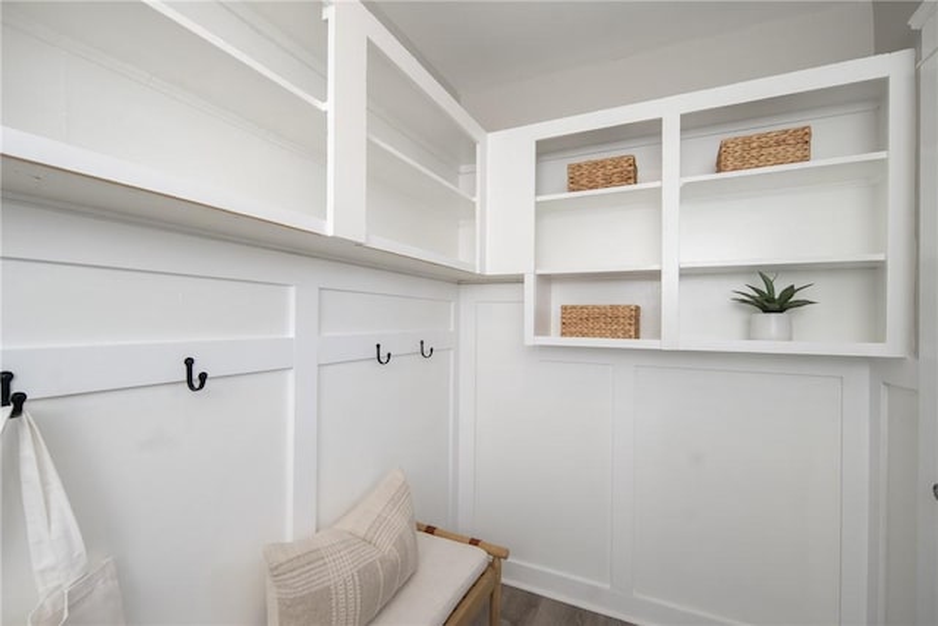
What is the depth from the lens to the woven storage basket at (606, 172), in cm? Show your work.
Edges: (567, 178), (637, 168)
True size across the view ≈ 30.9 cm
Apparent size = sqrt((637 - 567)^2 + (178 - 168)^2) = 71 px
Focal length ≈ 420 px
Distance = focal length * true size / apparent size = 420 * 30.9 / 71 = 182.8 cm
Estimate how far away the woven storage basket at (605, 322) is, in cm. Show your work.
Edges: (560, 321), (640, 321)
True size across the view ≈ 34.9 cm
Apparent size = 640 - 560 = 80 px
Distance = focal length * true size / apparent size = 420 * 34.9 / 80 = 183.2 cm
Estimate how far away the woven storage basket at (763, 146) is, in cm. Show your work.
Edges: (716, 155), (811, 143)
True size across the view ≈ 35.5 cm
Apparent size = sqrt((811 - 716)^2 + (155 - 143)^2) = 96 px
Distance = focal length * true size / apparent size = 420 * 35.5 / 96 = 155.3 cm
